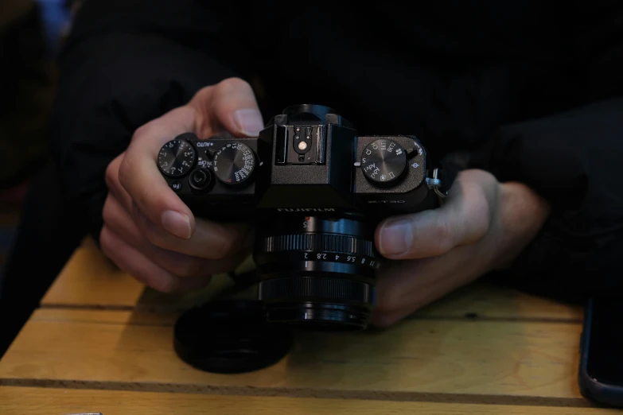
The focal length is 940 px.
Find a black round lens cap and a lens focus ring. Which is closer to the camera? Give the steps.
Black round lens cap: pixel (229, 338), depth ≈ 43.9 cm
Lens focus ring: pixel (317, 288), depth ≈ 39.1 cm
Compare the depths: 39.1 < 43.9
Closer to the camera: lens focus ring
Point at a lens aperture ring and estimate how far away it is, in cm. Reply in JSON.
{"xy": [318, 244], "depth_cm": 39.2}
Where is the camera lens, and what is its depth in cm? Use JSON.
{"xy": [317, 271], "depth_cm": 39.3}
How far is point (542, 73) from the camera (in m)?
0.542
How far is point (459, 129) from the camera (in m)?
0.546
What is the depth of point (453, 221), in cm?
41.1
